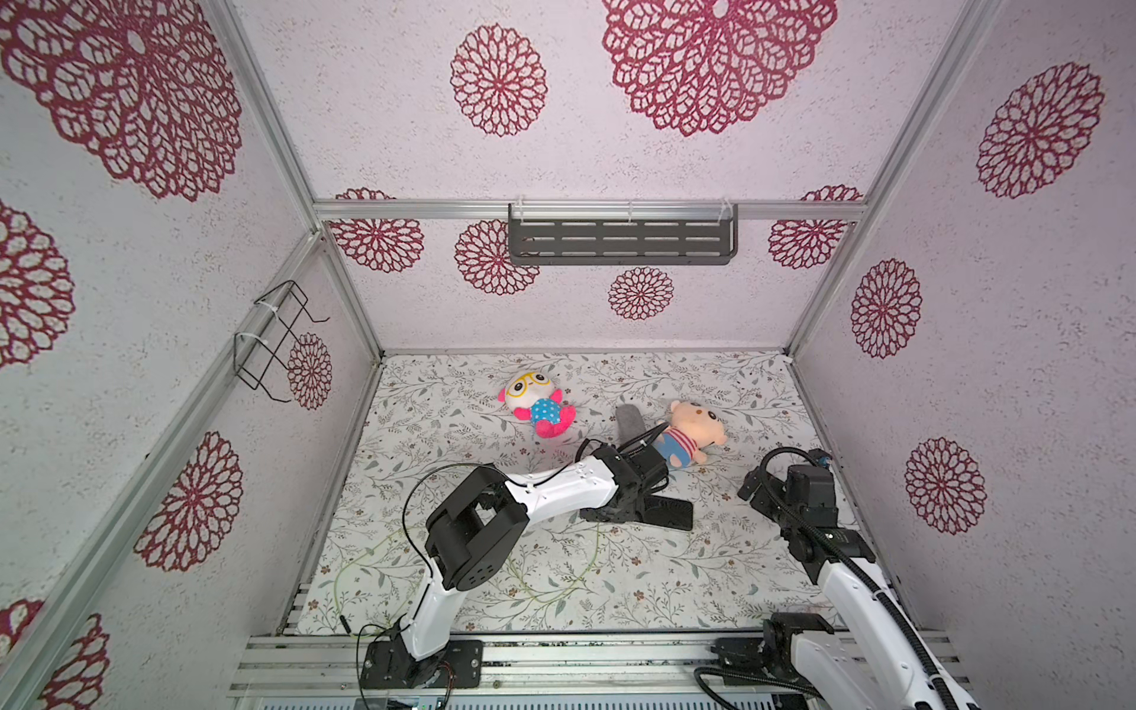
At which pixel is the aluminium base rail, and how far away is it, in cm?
(551, 667), 76.6 cm
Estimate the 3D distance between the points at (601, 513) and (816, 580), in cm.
34.1
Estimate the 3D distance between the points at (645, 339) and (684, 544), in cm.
59.1
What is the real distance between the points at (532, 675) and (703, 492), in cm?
49.6
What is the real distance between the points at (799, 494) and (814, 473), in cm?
3.9
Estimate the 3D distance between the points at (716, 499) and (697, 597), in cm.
21.4
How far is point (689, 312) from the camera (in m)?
1.187
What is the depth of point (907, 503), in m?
0.873
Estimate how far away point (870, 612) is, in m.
0.500
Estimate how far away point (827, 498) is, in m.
0.631
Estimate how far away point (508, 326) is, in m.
1.219
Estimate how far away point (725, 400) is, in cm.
113.5
